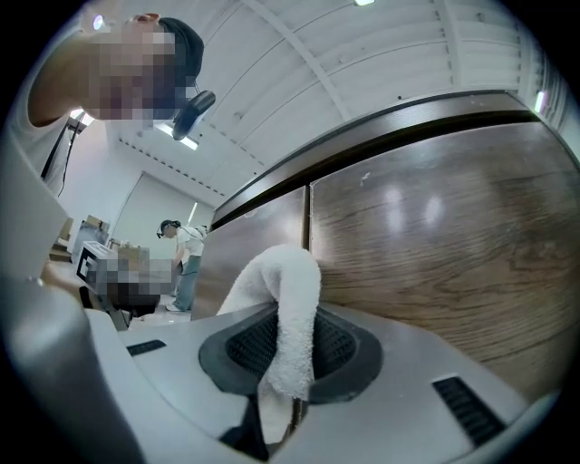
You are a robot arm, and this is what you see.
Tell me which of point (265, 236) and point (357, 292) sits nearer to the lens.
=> Point (357, 292).
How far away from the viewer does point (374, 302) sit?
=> Approximately 9.7 cm.
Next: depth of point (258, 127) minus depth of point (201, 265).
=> Approximately 168.2 cm.
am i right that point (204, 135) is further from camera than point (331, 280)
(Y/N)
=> Y.
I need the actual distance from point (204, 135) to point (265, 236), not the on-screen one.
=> Approximately 322.3 cm.
